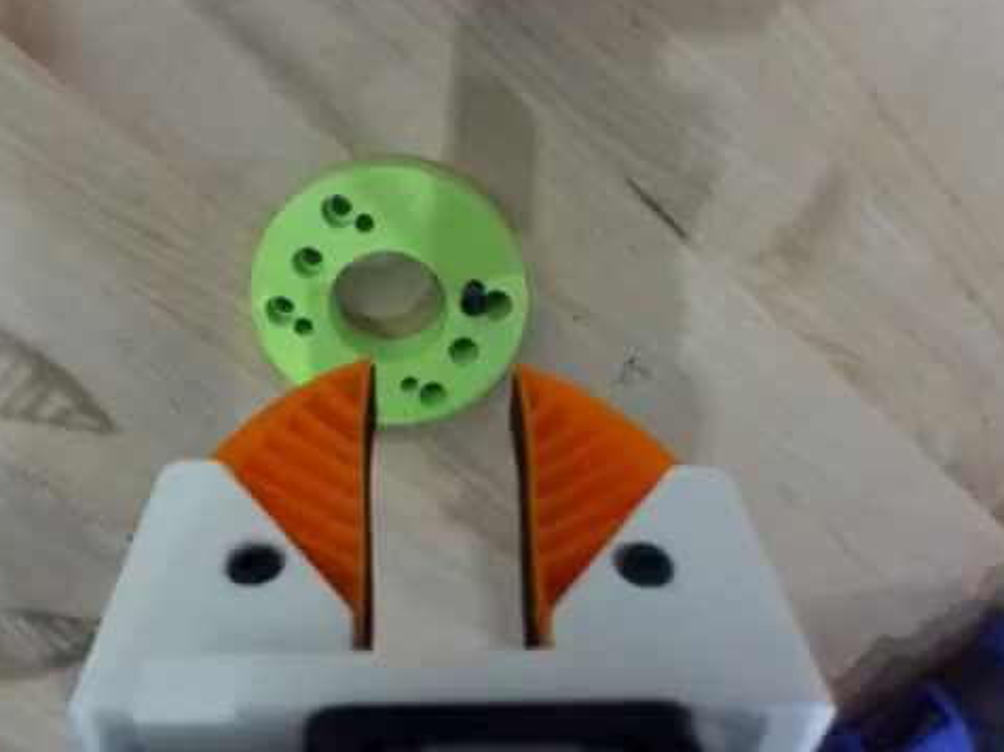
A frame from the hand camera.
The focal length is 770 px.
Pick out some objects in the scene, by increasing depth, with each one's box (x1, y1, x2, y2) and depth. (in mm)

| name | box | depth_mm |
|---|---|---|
| green ring with holes | [249, 158, 528, 425] | 231 |
| black object | [461, 279, 488, 317] | 241 |

